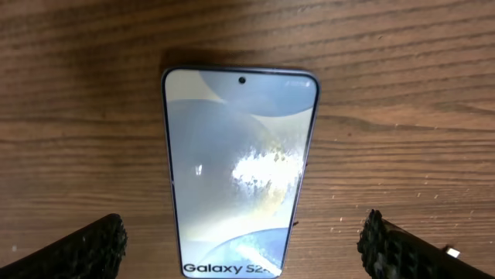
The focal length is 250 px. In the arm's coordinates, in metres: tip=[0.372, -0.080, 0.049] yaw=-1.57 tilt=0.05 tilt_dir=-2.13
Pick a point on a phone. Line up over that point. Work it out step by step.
Phone: pixel (240, 111)
Where the gripper would land: (242, 158)
Gap right in the image ≈ -0.001 m
Gap up in the image ≈ 0.029 m
Image right, in the arm's axes = (cos(yaw), sin(yaw)) = (cos(-1.57), sin(-1.57)) = (0.001, -1.000)
Image up, in the arm's axes = (-sin(yaw), cos(yaw)) = (1.000, 0.001)
Move = gap right × image right + gap up × image up = -0.001 × (0.001, -1.000) + 0.029 × (1.000, 0.001) = (0.029, 0.001) m
Goal = tip + move = (0.372, -0.080) + (0.029, 0.001) = (0.401, -0.079) m
Distance to move = √(0.029² + 0.001²) = 0.029 m
Lined up already (within 0.02 m)? 0.029 ≥ 0.02, so no
